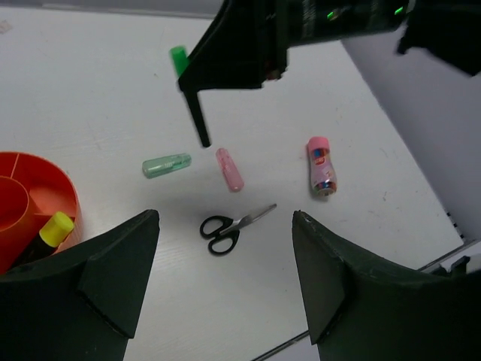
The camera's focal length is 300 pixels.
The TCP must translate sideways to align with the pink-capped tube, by 0.1 centimetres to the right.
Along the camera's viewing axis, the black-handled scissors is 49.1 centimetres out.
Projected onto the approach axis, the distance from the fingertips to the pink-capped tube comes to 26.4 centimetres.
